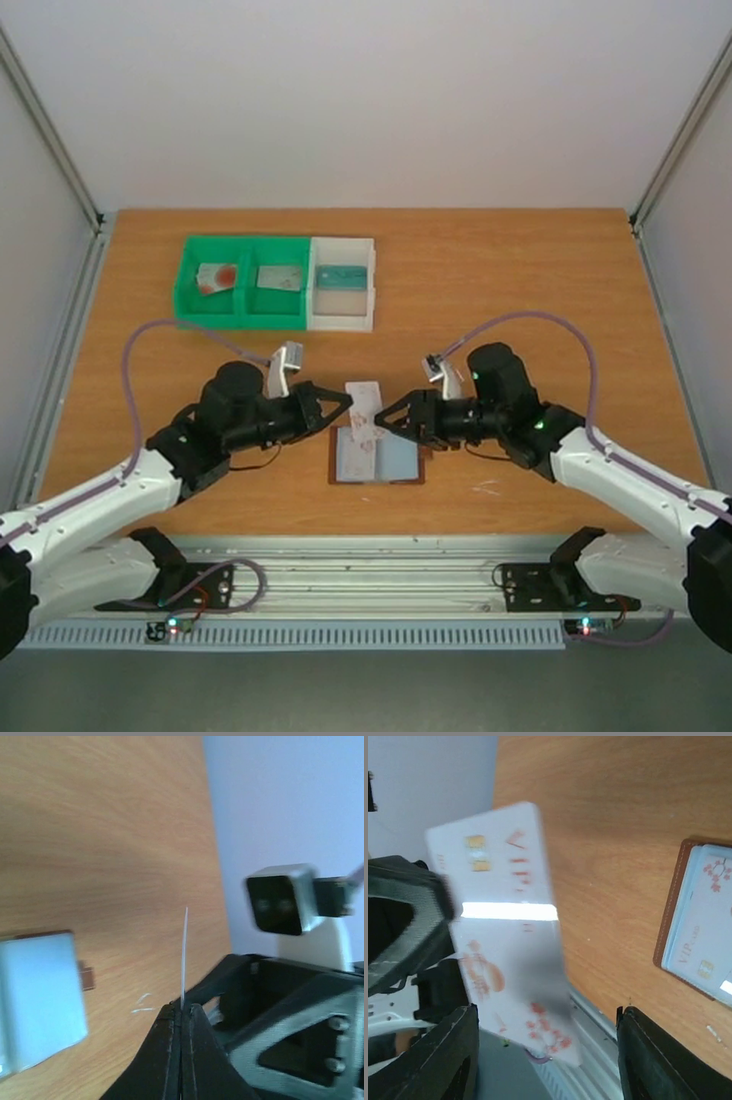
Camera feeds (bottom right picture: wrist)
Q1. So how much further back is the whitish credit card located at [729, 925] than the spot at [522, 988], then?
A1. The whitish credit card located at [729, 925] is farther from the camera than the spot at [522, 988] by 7.8cm.

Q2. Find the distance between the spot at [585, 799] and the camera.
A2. Looking through the camera, the spot at [585, 799] is about 33.1cm away.

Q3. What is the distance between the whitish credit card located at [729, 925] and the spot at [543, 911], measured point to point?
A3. The estimated distance from the spot at [543, 911] to the whitish credit card located at [729, 925] is 14.9cm.

